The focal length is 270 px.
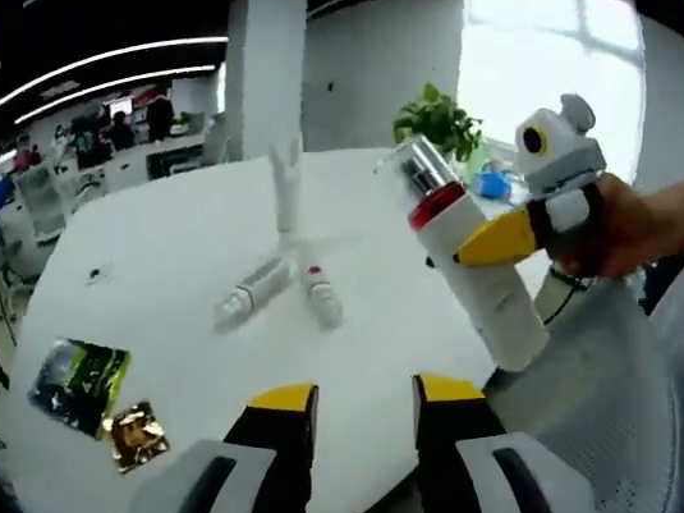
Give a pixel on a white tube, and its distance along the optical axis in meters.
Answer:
[284,184], 0.399 meters

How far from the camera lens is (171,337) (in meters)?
0.263

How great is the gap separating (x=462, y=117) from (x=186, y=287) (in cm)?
111.2

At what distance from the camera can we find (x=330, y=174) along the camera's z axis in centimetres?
91.8

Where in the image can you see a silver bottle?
[248, 293]

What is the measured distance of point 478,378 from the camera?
24.5 cm

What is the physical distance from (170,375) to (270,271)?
18.2 cm

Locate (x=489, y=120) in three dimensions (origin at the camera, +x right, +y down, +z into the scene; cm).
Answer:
(128.1, -119.9, 192.1)

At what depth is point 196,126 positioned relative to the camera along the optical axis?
301.3 centimetres

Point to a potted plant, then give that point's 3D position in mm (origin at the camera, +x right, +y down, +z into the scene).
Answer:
(440, 115), at (376, -547, 903)

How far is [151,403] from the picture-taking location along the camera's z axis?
0.606 ft

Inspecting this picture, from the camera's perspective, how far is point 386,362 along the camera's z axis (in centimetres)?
26.7

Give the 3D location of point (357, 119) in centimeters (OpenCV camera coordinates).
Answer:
(16.8, -163.1, 295.1)

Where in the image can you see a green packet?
(76, 370)

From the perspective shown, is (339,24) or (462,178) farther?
(339,24)

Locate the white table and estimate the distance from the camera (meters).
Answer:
[171,331], 0.270 meters

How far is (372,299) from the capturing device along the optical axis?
0.354 m

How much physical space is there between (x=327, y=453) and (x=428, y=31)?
121.34 inches

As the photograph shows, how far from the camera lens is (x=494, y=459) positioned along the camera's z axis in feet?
0.154

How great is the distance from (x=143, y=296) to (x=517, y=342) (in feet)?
1.423

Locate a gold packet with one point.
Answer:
(133, 431)

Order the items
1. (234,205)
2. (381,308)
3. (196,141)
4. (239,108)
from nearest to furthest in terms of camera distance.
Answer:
1. (381,308)
2. (234,205)
3. (196,141)
4. (239,108)

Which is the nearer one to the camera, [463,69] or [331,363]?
[331,363]
